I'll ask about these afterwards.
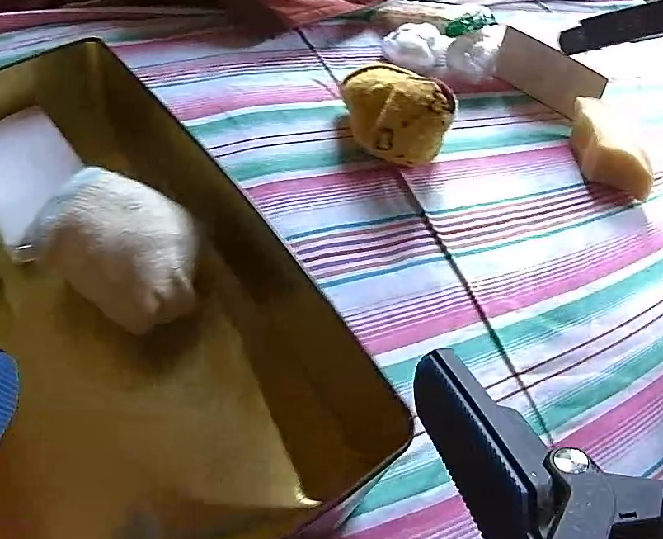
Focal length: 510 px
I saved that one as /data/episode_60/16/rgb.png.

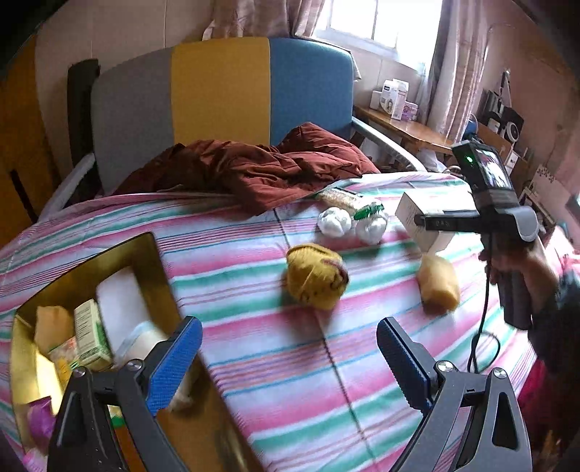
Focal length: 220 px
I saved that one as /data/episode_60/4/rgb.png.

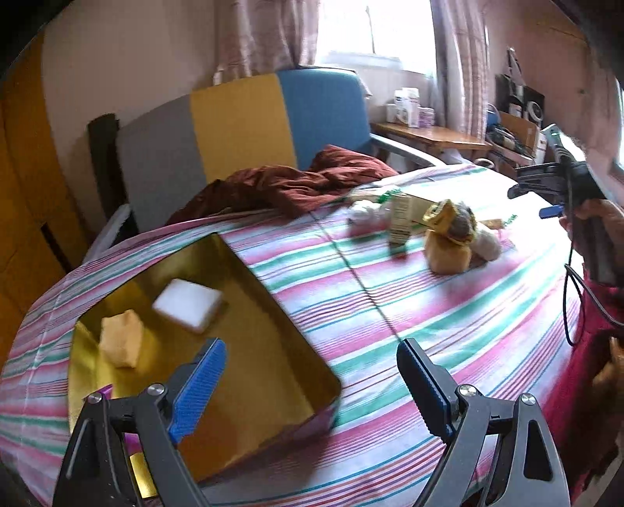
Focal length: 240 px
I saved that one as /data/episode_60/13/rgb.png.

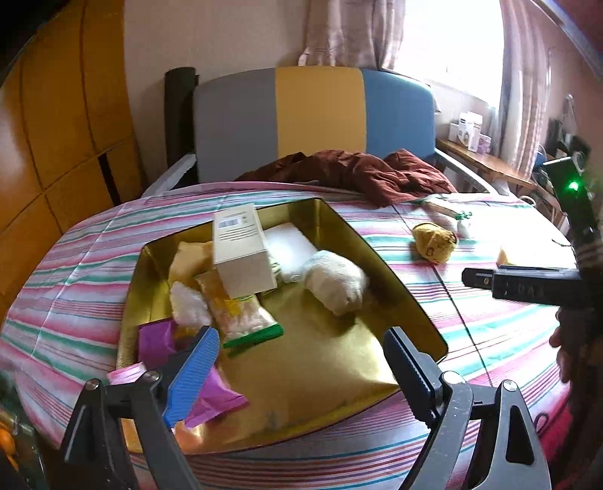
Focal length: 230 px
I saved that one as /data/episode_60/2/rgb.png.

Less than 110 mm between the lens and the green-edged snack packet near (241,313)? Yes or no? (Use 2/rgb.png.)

no

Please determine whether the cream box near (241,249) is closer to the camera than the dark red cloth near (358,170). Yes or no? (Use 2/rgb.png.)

yes

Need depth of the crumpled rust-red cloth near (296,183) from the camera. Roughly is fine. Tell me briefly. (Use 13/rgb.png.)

The camera is 426 mm from the crumpled rust-red cloth near (296,183).

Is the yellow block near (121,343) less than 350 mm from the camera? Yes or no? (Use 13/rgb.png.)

yes

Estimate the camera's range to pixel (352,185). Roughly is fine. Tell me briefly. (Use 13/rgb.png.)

Close to 470 mm.

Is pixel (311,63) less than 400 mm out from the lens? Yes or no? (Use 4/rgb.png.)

no

